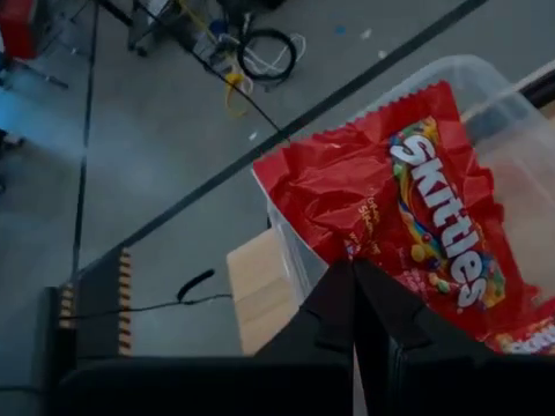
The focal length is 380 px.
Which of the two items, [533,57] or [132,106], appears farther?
[132,106]

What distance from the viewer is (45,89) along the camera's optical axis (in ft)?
13.983

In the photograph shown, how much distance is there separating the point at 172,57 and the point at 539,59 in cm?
240.7

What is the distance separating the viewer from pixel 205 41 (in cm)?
260.4

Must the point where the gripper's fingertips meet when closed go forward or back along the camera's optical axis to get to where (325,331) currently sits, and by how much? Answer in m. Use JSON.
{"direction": "back", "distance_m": 0.044}

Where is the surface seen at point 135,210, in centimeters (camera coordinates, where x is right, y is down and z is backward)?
(-86.9, 1.9, -239.9)

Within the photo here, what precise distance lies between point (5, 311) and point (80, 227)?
37.24 inches

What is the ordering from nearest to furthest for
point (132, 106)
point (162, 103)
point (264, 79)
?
1. point (264, 79)
2. point (162, 103)
3. point (132, 106)

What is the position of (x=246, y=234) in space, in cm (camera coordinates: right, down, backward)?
(-13.7, 12.1, -175.7)

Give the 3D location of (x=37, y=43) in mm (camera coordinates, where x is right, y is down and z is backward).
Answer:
(-2315, -1599, -3836)

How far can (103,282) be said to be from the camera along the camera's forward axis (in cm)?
229.8

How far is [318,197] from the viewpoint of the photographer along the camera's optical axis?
0.110m

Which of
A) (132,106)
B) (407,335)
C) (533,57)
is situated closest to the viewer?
(407,335)

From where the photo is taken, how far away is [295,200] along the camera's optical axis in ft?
0.369

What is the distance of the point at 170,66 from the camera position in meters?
2.814

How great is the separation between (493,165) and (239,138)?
1770 millimetres

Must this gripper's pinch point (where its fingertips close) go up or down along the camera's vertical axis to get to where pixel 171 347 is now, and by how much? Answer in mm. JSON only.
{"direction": "down", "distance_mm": 636}

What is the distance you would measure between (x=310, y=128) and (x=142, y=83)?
1812 millimetres

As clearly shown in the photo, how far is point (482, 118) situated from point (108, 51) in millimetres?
4078

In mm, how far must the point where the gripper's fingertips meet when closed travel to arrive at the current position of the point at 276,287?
355

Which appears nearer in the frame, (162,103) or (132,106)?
(162,103)

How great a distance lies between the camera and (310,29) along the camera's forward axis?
2011 millimetres

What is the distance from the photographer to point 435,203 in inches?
4.28

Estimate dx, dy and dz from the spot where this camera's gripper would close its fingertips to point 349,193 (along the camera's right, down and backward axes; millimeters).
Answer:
(1, -24, -1)

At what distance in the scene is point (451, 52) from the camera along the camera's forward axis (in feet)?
4.718

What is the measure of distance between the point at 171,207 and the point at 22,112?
326.0cm

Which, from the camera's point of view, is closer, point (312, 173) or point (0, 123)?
point (312, 173)
